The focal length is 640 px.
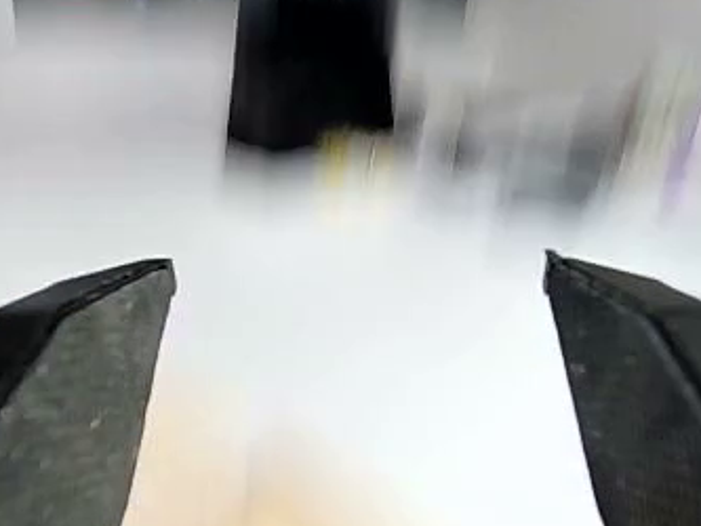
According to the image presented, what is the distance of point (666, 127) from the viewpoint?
89.2cm

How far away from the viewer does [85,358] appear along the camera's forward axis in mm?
77

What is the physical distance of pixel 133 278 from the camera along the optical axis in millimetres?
92

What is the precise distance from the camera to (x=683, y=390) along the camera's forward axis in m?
0.063

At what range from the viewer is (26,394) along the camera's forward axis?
0.066m

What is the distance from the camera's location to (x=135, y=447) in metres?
0.094

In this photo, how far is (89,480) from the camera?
0.078 m

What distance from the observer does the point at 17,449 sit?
6.4cm

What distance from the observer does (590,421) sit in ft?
0.290
